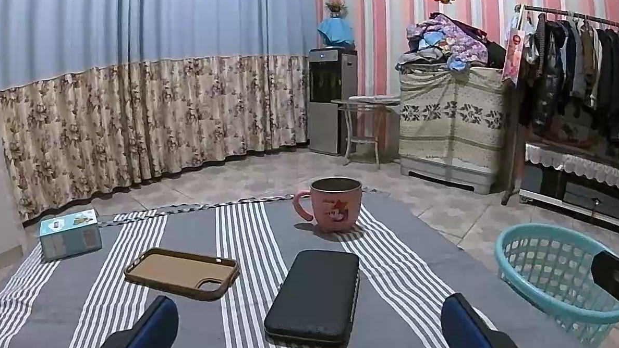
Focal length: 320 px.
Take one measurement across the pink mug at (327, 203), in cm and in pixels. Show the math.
Physical span ≈ 9.2 cm
Edge pixels: (327, 177), (327, 233)
Span in pixels = 233 - 177 = 56 px
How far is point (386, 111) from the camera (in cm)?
271.0
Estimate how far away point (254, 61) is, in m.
2.701
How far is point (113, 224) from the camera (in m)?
0.525
